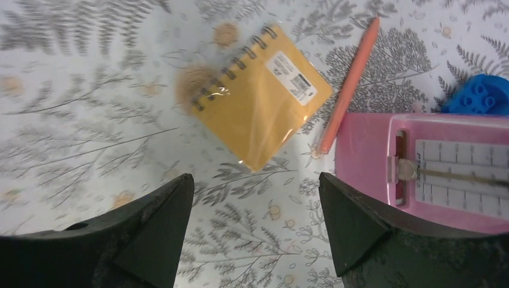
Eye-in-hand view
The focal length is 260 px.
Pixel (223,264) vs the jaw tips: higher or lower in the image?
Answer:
Pixel (223,264) is lower in the image.
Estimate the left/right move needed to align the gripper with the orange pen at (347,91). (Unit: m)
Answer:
About 0.085m to the right, I think.
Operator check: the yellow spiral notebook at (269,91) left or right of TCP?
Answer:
Right for the yellow spiral notebook at (269,91).
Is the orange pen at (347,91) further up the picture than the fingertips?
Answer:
Yes.
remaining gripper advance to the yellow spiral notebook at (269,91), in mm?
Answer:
103mm from the fingertips.
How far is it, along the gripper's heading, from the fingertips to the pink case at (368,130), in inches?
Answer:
2.3in or so.
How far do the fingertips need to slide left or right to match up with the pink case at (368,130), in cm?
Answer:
It comes to 8.9cm to the right.
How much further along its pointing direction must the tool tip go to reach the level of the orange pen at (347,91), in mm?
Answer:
112mm or so.
